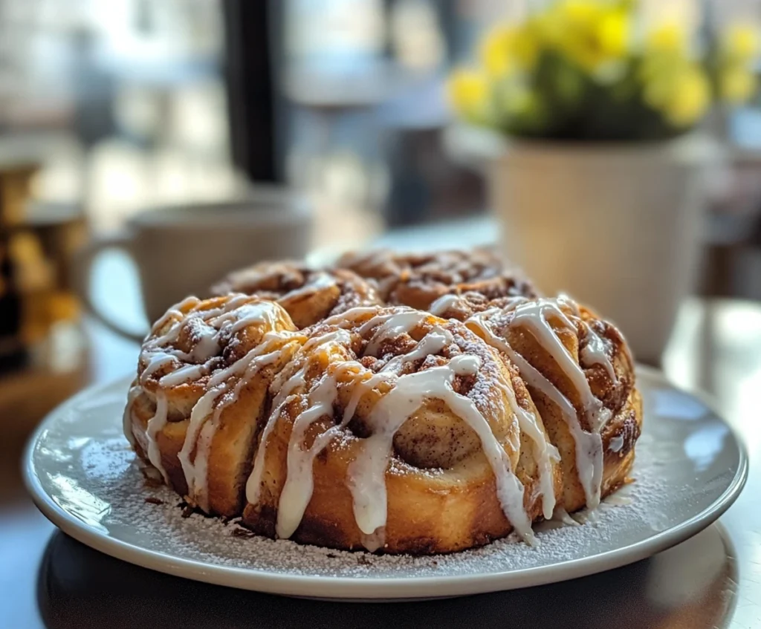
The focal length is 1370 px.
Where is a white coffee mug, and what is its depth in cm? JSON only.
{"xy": [200, 246], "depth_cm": 72.0}
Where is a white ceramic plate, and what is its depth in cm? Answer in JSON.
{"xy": [227, 556], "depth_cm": 44.1}
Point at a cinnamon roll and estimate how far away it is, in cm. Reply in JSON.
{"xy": [386, 404], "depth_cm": 44.9}
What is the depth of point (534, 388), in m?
0.483
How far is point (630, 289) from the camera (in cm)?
74.5
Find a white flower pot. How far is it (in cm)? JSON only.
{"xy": [609, 226], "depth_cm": 74.0}
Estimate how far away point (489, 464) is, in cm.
45.2
